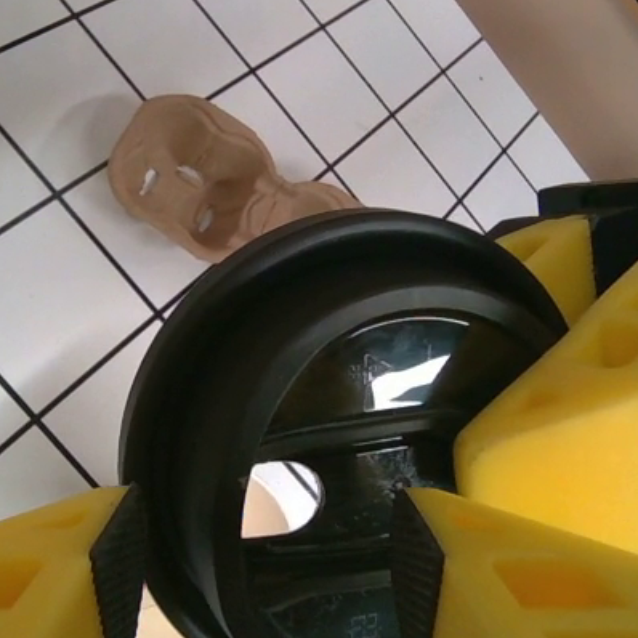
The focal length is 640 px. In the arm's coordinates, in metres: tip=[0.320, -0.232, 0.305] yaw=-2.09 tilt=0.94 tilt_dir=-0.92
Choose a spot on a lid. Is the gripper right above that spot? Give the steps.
Lid: pixel (343, 427)
Going straight down, the gripper lands at: (264, 516)
Error right in the picture ≈ 0.011 m
Error up in the picture ≈ 0.013 m
Picture right, in the arm's axes = (cos(yaw), sin(yaw)) = (cos(-2.09), sin(-2.09)) = (-0.496, -0.868)
Picture up, in the arm's axes = (-sin(yaw), cos(yaw)) = (0.868, -0.496)
Move = error right × picture right + error up × picture up = 0.011 × (-0.496, -0.868) + 0.013 × (0.868, -0.496) = (0.006, -0.016) m
Goal = tip + move = (0.320, -0.232) + (0.006, -0.016) = (0.326, -0.248) m
Distance to move = √(0.006² + (-0.016)²) = 0.017 m
Lined up (within 0.02 m)? 0.017 < 0.02, so yes
